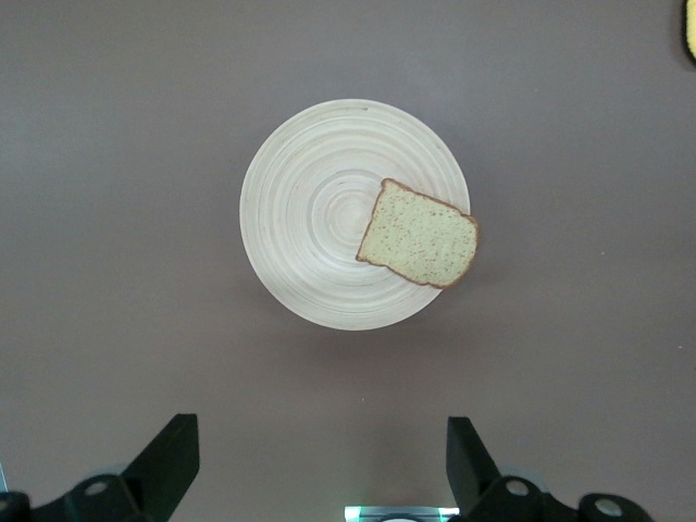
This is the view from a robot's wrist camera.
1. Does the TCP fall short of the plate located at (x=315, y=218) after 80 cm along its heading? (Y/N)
N
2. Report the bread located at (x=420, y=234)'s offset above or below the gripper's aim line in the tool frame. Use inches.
It's 2.7 in up in the gripper's frame.
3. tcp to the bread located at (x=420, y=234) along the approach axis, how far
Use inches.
About 14.9 in.
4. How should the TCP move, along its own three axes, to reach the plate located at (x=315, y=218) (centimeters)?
It's 3.9 cm left, 9.1 cm up and 42.1 cm forward in the gripper's frame.
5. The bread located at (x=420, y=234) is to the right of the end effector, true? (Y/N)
Y
